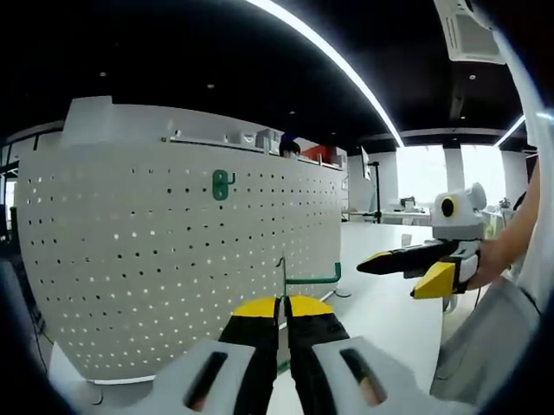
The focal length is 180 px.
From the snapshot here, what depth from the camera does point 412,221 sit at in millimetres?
2840

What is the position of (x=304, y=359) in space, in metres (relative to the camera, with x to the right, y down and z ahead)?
(0.009, 0.052, 0.048)

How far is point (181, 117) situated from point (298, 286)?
9.608 feet

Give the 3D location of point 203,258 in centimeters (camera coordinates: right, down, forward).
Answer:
(-10.9, 6.8, 24.3)

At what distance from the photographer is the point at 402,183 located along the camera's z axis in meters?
4.346

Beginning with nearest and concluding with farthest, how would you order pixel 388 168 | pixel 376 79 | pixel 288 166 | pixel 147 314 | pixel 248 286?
1. pixel 147 314
2. pixel 248 286
3. pixel 288 166
4. pixel 376 79
5. pixel 388 168

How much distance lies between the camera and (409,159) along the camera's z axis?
13.901ft

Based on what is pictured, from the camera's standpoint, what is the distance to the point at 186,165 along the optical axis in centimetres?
22.0

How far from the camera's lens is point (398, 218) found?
304.6 cm

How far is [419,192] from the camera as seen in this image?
3971 mm

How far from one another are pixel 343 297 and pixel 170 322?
0.462 metres

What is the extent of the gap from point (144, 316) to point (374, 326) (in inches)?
17.83

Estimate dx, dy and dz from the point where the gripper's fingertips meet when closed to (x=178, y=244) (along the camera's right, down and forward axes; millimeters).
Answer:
(-132, -6, 93)

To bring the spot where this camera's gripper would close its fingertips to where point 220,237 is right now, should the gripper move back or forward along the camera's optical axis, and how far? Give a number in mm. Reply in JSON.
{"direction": "forward", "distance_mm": 138}

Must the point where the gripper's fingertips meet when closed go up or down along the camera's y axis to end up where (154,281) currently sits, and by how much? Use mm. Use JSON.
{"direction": "down", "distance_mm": 43}

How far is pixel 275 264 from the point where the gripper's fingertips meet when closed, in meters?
0.220

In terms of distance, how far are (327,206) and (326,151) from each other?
4.420m

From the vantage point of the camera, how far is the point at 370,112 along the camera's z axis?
10.541 ft

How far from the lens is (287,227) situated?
36.3cm

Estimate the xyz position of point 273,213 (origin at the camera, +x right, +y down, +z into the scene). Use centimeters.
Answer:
(-1.1, 0.3, 33.4)

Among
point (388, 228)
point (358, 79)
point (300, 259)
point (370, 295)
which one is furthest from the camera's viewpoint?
point (358, 79)

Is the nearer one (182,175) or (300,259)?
(182,175)

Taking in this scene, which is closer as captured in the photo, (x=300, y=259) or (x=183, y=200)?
(x=183, y=200)

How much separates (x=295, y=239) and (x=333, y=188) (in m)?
0.200

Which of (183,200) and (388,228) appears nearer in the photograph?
(183,200)

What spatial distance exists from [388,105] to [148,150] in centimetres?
420.9

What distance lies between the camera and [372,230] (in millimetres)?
1475
